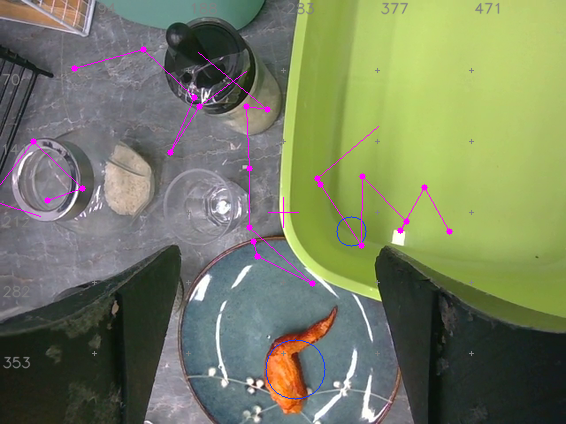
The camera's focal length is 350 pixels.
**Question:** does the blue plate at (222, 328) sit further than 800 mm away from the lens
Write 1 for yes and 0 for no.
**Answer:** 0

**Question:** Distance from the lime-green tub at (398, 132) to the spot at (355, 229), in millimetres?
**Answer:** 96 mm

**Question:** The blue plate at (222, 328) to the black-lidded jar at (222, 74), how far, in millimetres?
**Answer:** 241 mm

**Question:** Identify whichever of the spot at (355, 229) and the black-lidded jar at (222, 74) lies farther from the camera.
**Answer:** The spot at (355, 229)

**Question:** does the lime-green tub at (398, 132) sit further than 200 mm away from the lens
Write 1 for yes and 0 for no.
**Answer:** 1

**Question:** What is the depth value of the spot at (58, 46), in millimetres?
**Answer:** 394 mm

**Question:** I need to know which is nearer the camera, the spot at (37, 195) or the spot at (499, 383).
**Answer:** The spot at (499, 383)

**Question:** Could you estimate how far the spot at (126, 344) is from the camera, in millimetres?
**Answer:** 98 mm

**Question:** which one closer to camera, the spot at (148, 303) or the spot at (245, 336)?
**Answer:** The spot at (148, 303)

